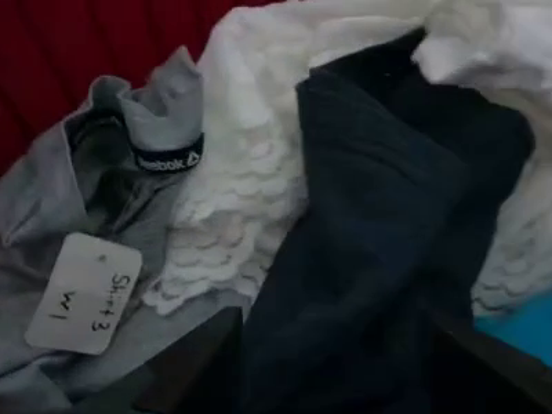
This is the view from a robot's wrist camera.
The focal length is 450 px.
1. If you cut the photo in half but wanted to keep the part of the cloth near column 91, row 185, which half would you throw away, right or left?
right
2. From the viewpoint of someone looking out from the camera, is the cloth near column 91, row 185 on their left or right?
left
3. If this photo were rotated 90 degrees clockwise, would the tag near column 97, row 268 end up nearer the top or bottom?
top
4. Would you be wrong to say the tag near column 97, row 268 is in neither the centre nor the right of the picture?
no
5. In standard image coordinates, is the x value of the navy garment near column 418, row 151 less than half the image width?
no
